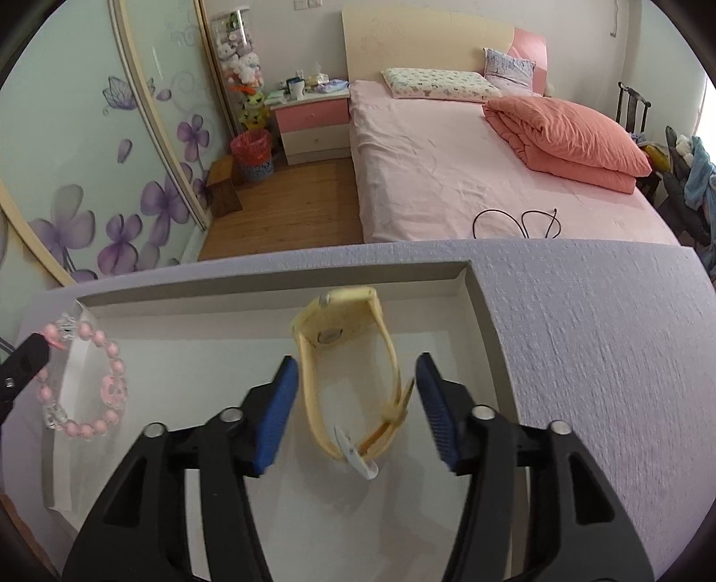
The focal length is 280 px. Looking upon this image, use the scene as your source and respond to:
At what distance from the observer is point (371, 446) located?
10.7 cm

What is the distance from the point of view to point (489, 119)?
1000mm

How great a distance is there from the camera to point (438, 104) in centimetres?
112.9

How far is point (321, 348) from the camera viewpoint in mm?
149

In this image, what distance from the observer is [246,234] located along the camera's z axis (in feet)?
4.342

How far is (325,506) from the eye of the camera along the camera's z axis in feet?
0.347

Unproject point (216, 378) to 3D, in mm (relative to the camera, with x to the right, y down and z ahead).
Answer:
(-86, 54, 148)

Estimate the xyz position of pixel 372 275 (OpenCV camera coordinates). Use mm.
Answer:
(9, -9, 158)

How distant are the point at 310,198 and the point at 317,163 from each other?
0.380 meters

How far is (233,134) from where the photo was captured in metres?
1.658

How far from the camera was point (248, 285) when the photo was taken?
16.2 cm

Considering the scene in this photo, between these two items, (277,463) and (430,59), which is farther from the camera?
(430,59)

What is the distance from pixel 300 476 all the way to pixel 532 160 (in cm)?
110.5

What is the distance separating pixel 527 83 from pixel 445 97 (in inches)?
32.09

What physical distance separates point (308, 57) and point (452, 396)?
200.5 cm

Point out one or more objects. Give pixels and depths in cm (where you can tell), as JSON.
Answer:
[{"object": "yellow watch", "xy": [353, 371], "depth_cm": 14.7}, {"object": "tray", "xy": [468, 283], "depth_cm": 14.5}, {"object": "lilac tablecloth", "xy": [603, 358]}, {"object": "pink bed", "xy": [470, 170], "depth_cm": 77.9}, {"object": "bracelet", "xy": [107, 394]}]

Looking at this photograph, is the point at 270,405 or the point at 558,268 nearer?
the point at 270,405

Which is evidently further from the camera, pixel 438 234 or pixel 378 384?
pixel 438 234
